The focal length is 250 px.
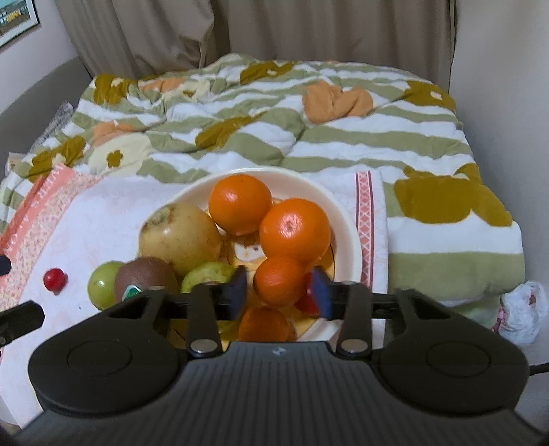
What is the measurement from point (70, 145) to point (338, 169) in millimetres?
1071

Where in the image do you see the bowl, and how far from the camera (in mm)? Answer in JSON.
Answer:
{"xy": [347, 219], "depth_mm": 204}

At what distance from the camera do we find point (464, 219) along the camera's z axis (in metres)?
0.312

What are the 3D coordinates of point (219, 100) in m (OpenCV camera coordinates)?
(-0.214, -0.402, 0.858)

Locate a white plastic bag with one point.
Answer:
(521, 312)

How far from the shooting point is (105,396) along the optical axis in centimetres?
3.2

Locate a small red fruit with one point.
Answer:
(54,280)

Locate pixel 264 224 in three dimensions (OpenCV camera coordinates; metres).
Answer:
(-0.011, 0.011, 0.207)

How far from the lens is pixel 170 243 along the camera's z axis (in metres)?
0.180

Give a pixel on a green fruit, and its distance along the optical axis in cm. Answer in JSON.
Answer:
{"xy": [205, 274], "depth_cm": 17.1}

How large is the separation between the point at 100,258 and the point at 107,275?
0.315 feet

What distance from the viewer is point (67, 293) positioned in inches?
8.96

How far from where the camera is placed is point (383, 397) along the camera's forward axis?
1.50 inches

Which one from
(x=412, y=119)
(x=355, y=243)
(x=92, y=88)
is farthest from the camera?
(x=92, y=88)

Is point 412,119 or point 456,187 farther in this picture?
point 412,119

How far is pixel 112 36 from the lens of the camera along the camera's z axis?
101.6 centimetres

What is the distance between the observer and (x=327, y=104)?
2.260ft

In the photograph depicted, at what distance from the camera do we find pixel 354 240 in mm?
192

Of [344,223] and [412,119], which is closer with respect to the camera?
[344,223]

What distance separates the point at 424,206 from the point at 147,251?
15.14 inches

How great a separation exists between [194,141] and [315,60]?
82.6 cm
